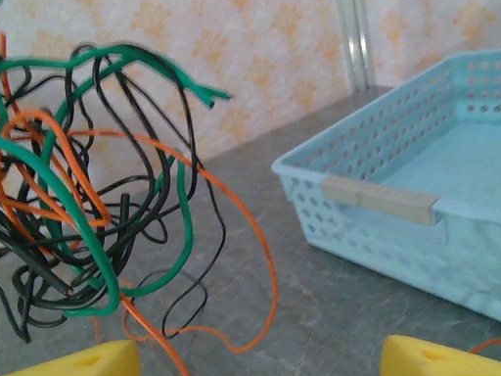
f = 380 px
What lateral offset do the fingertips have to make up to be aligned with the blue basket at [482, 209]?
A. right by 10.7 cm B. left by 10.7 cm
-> A
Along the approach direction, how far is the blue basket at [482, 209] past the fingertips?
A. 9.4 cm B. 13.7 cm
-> A
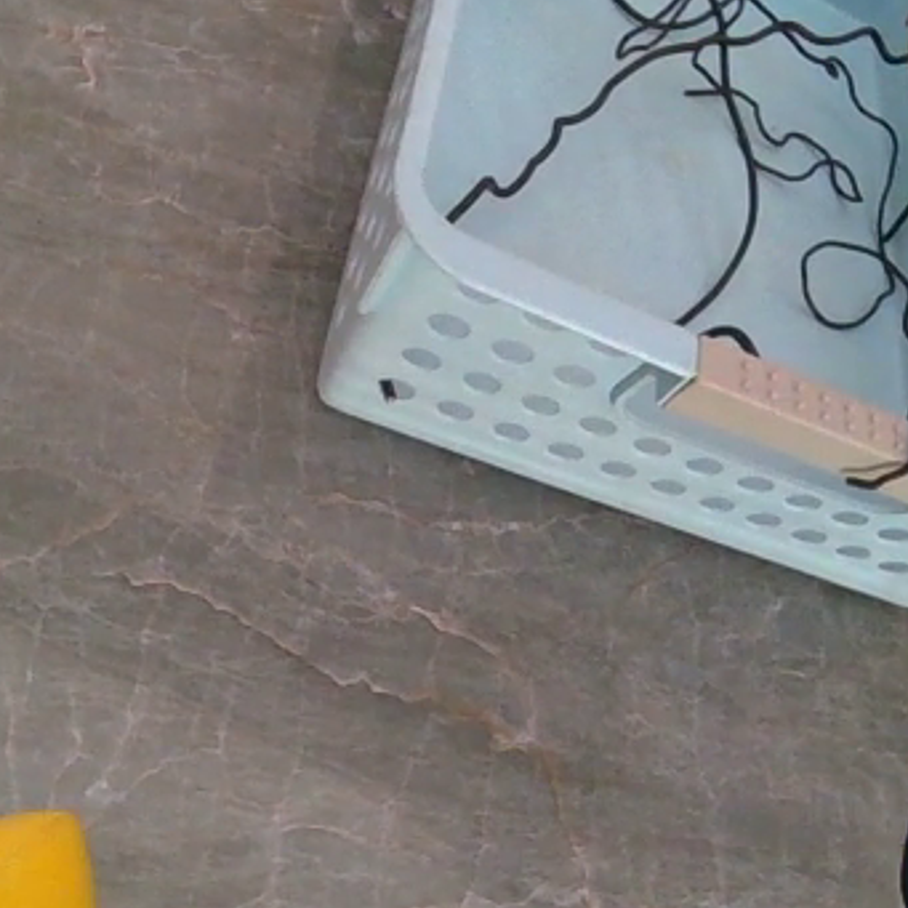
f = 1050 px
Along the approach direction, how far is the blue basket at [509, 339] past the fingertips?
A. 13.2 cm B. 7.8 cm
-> A
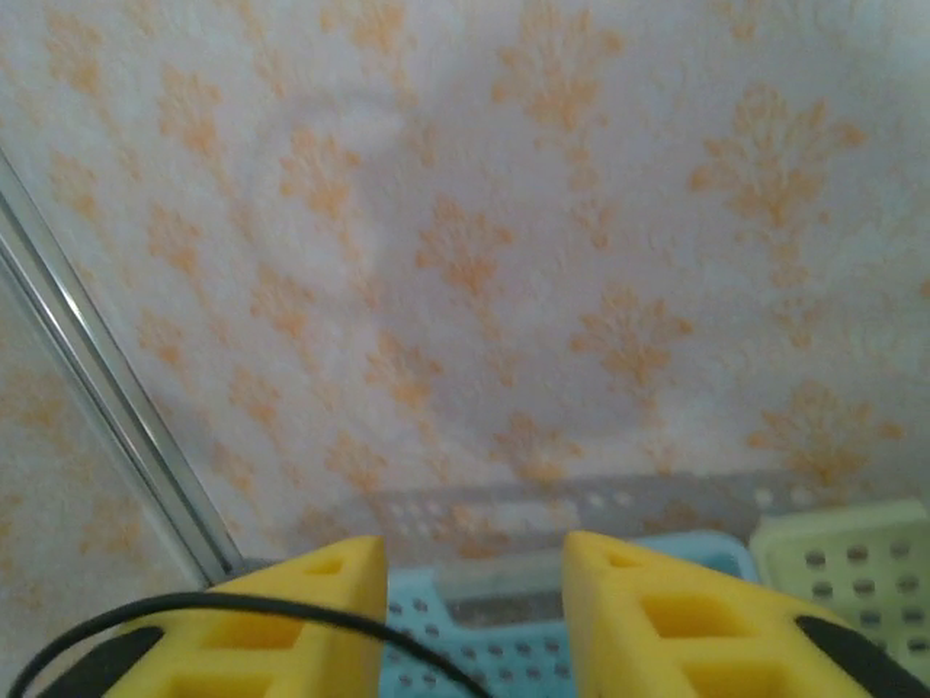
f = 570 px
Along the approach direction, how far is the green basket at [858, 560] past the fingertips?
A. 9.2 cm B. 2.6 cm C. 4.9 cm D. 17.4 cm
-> A
